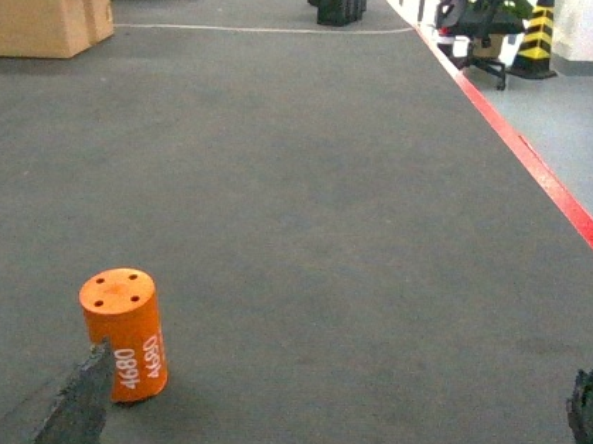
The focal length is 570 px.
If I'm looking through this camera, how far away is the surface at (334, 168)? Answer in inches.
Roughly 29in.
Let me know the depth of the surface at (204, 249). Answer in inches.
About 21in.
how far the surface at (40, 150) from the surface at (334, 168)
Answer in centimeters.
They're about 39cm apart.
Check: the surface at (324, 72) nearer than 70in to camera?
yes
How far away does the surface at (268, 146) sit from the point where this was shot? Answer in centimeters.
Maybe 78cm.
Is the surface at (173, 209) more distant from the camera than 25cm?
yes
